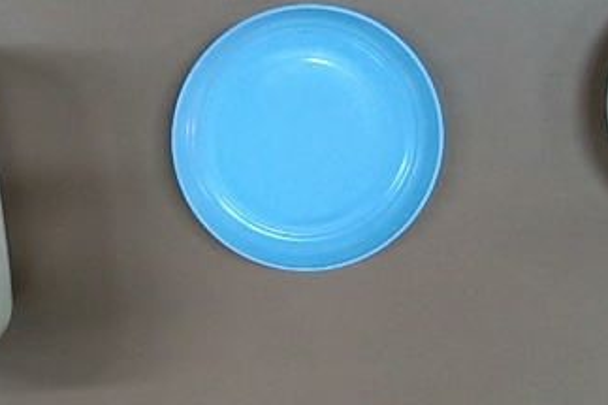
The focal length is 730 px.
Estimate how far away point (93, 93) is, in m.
0.564
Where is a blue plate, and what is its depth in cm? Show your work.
Pixel: (307, 130)
Edge pixels: (174, 138), (443, 138)
Apparent span = 443 - 174 = 269 px
True span ≈ 19.9 cm
Distance = focal length * true span / apparent span = 730 * 19.9 / 269 = 54.0 cm
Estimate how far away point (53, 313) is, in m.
0.599
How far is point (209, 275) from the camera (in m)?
0.586
